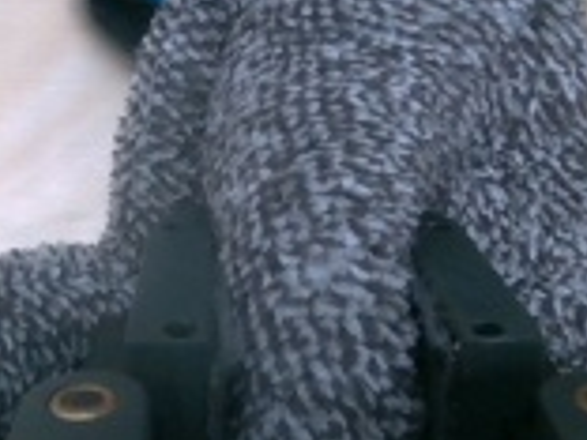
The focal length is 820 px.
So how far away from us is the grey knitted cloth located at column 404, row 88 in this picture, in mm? 89 millimetres or so.
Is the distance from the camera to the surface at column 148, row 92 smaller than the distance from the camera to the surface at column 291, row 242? No
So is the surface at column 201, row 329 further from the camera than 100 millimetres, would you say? No
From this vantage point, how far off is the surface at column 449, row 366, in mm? Looks like 70 millimetres.
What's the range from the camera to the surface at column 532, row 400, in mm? Close to 71 millimetres.
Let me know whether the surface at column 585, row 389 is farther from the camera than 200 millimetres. No
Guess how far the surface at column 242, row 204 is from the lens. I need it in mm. Estimated at 85 millimetres.
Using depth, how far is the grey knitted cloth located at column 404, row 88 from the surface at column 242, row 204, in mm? About 22 millimetres, straight-line.
